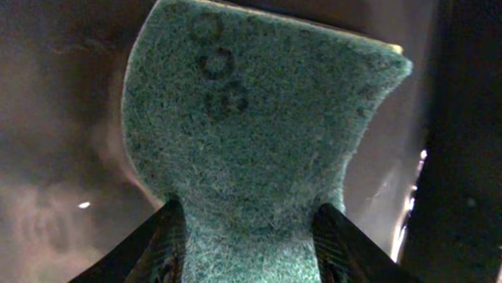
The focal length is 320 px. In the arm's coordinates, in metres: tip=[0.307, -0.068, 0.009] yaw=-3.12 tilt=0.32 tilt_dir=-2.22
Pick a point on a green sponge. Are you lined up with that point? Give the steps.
Green sponge: pixel (257, 87)
Where the gripper would land: (244, 216)
Gap right in the image ≈ 0.004 m
Gap up in the image ≈ 0.040 m
Image right, in the arm's axes = (cos(yaw), sin(yaw)) = (cos(-3.12), sin(-3.12)) = (-1.000, -0.022)
Image up, in the arm's axes = (-sin(yaw), cos(yaw)) = (0.022, -1.000)
Move = gap right * image right + gap up * image up = 0.004 * (-1.000, -0.022) + 0.040 * (0.022, -1.000) = (-0.003, -0.040) m
Target = tip + move = (0.307, -0.068) + (-0.003, -0.040) = (0.304, -0.108) m
Distance to move = sqrt((-0.003)^2 + (-0.040)^2) = 0.040 m
Lined up (within 0.02 m)? 0.040 >= 0.02, so no
